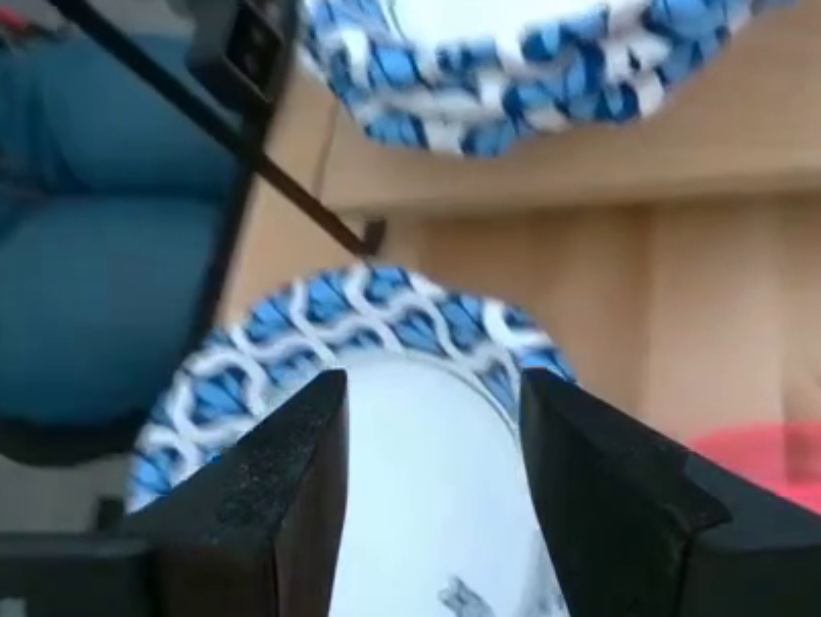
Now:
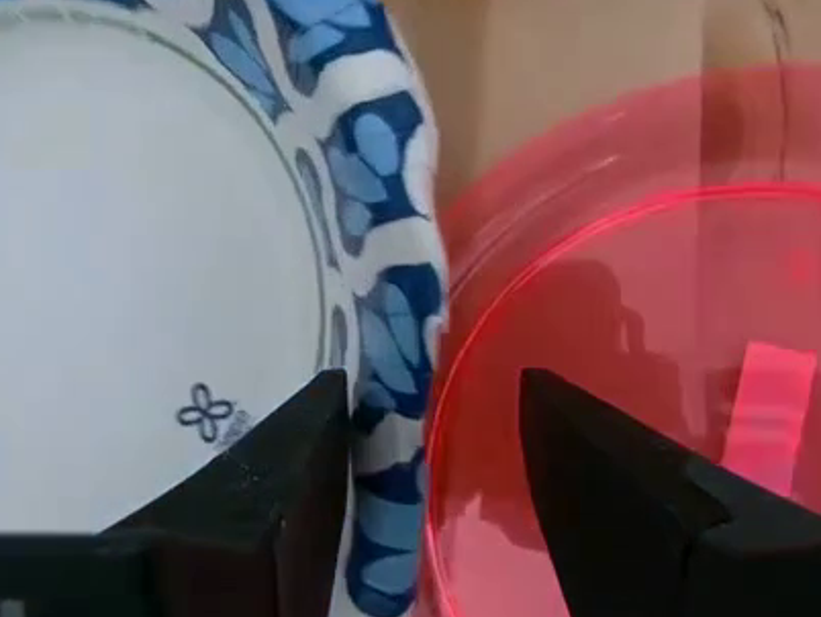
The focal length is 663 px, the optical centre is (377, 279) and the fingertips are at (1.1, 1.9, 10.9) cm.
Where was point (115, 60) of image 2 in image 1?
[435, 380]
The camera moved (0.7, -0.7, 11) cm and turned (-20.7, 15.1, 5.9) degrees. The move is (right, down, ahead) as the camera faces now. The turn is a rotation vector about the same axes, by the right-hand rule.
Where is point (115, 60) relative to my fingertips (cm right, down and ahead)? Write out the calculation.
Match in image 1: (435, 380)
Lens distortion: small
With the camera's turn undone = (435, 380) rotated by (20.7, -15.1, -5.9) degrees = (255, 139)
Shift in x = 255 − 115 = 140 px
Pixels from centre = 255 − 377 = -122 px
Depth = (focal length × move right − pixels from centre × move ahead) ÷ shift = (663 × 0.7 − (-122) × 11) ÷ 140 = (464.1 − (-1342)) ÷ 140 = 1806.1 ÷ 140 = 12.9 cm
Right of the camera = (x − centre x) × depth ÷ focal length = (115 − 377) × 12.9 ÷ 663 = -5.1 cm
Down from the camera = (y − centre y) × depth ÷ focal length = (60 − 279) × 12.9 ÷ 663 = -4.3 cm
From the fingertips = (right, down, depth) − fingertips = (-5.1, -4.3, 12.9) − (1.1, 1.9, 10.9) = (-6.2, -6.2, 2.0) cm
Would closing now pinch that exact spot? no
